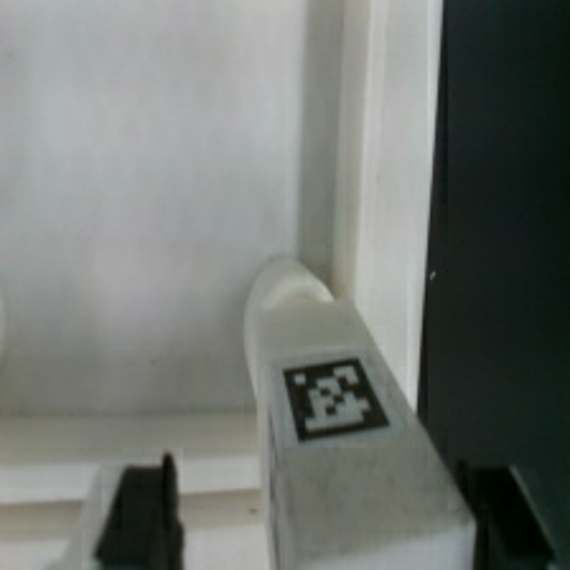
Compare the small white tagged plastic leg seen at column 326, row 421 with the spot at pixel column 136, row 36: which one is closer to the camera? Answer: That would be the small white tagged plastic leg seen at column 326, row 421.
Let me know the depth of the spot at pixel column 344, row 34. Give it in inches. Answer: Roughly 6.2 in.
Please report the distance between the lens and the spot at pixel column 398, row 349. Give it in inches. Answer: Estimated at 5.7 in.
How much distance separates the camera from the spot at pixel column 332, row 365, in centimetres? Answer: Its depth is about 10.3 cm.
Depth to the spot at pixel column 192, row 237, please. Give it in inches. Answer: Around 6.0 in.
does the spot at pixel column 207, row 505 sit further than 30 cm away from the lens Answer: No
